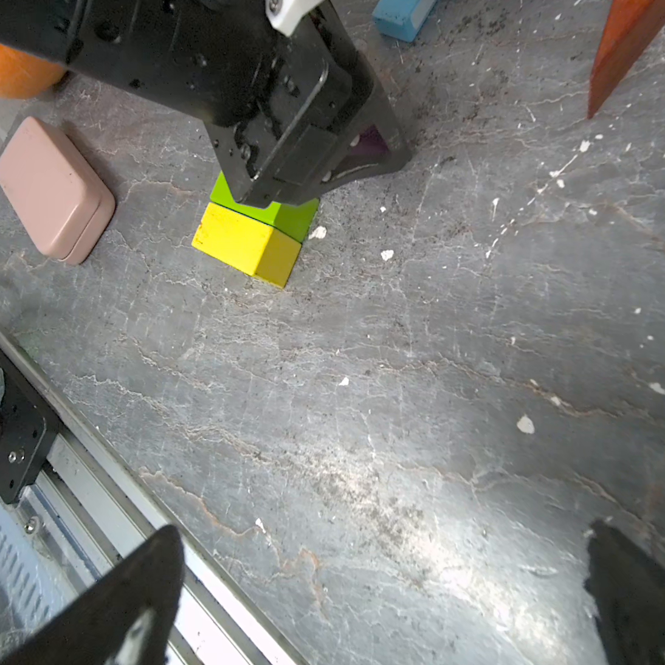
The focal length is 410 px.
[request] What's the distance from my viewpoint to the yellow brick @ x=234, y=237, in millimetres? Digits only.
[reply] 247
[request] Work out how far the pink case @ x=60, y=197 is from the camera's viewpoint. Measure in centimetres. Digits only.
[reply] 33.9
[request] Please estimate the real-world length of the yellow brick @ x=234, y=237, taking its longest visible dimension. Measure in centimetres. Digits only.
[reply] 6.4
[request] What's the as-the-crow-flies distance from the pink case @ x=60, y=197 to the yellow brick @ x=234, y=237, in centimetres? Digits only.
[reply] 20.8
